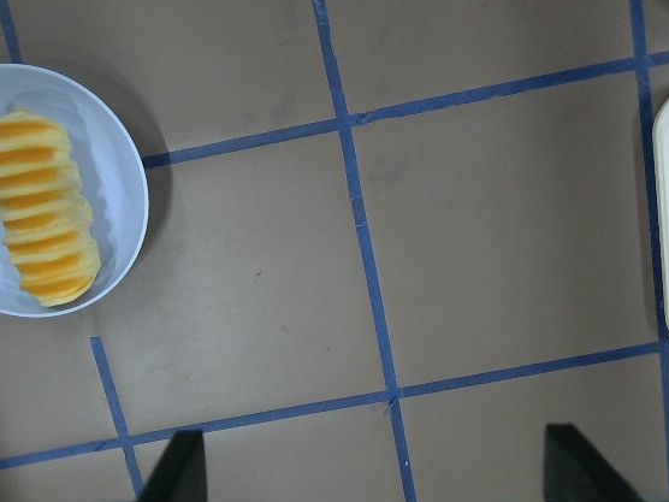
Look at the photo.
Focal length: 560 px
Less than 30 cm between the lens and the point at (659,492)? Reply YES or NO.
NO
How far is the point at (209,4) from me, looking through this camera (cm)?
42.9 cm
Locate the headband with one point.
I can't tell, because I don't see any headband.
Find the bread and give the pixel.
(42,207)
